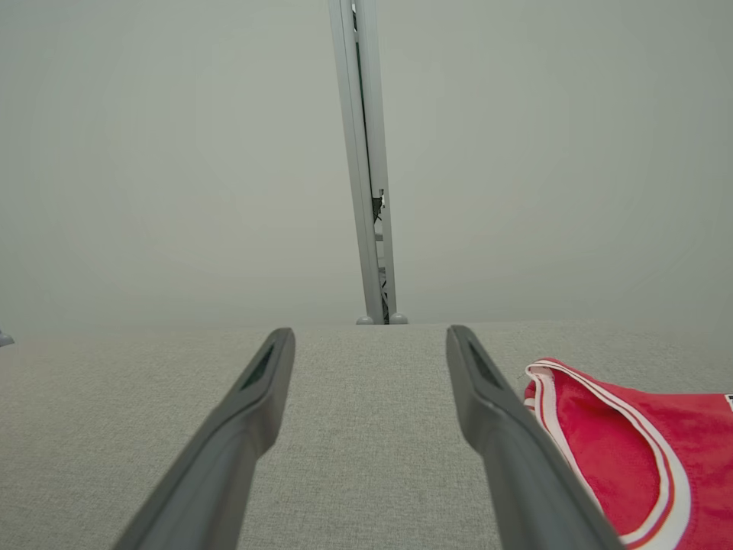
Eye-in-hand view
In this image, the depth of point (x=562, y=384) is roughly 29.0 cm.
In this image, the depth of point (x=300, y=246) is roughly 77.0 cm.
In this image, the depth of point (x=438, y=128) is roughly 67.3 cm.
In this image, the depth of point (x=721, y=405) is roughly 26.5 cm.
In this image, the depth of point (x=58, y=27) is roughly 67.8 cm.
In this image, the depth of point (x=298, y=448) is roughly 29.0 cm.
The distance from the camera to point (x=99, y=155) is 75.1 cm.
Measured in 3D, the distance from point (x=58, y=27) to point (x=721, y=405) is 106.3 cm.
